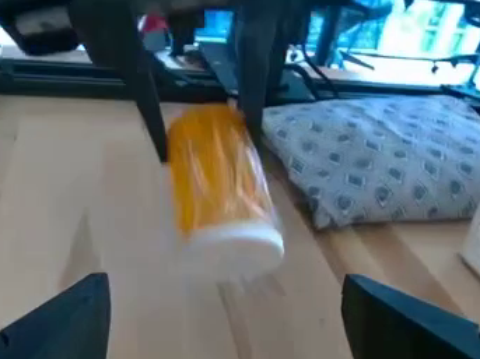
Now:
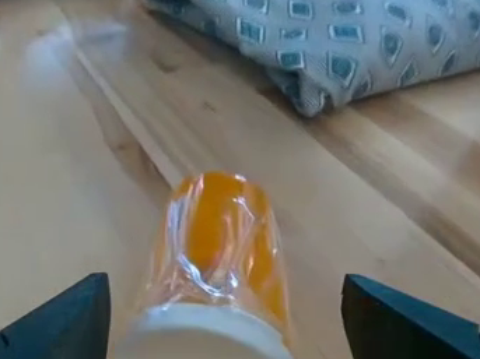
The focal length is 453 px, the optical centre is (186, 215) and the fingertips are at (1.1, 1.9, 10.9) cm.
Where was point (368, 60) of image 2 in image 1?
[364, 201]
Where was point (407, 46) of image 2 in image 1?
[396, 197]
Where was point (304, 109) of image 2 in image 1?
[316, 224]
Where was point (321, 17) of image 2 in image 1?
[344, 166]
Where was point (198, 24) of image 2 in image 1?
[272, 151]
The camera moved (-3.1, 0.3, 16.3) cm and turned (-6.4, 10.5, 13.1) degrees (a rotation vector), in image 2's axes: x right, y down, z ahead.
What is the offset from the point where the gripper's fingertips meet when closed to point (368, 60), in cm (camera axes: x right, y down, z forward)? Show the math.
Same point in image 1: (364, 201)
Lens distortion: small
Corrected for the turn = (364, 201) rotated by (6.4, -10.5, -13.1) degrees = (263, 123)
Disparity in x = 263 − 368 = -105 px
Pixels from centre = 263 − 186 = 77 px
Depth = (focal length × move right − pixels from centre × move ahead) / disparity = (453 × (-3.1) − 77 × 16.3) / (-105) = (-1404.3 − 1255.1) / (-105) = -2659.4 / (-105) = 25.3 cm
Right of the camera = (x − centre x) × depth / focal length = (368 − 186) × 25.3 / 453 = 10.2 cm
Down from the camera = (y − centre y) × depth / focal length = (60 − 215) × 25.3 / 453 = -8.7 cm
Offset = (right, down, depth) − fingertips = (10.2, -8.7, 25.3) − (1.1, 1.9, 10.9) = (9.1, -10.6, 14.4) cm
Between the fingers? no
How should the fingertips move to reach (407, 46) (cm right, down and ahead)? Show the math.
Same point in image 1: (396, 197)
Lens distortion: small
Corrected for the turn = (396, 197) rotated by (6.4, -10.5, -13.1) degrees = (291, 113)
Disparity in x = 291 − 407 = -116 px
Pixels from centre = 291 − 186 = 105 px
Depth = (focal length × move right − pixels from centre × move ahead) / disparity = (453 × (-3.1) − 105 × 16.3) / (-116) = (-1404.3 − 1711.5) / (-116) = -3115.8 / (-116) = 26.9 cm
Right of the camera ≈ 13.2 cm
Down from the camera ≈ -10.1 cm
Offset = (right, down, depth) − fingertips = (13.2, -10.1, 26.9) − (1.1, 1.9, 10.9) = (12.1, -12.0, 16.0) cm
Between the fingers? no
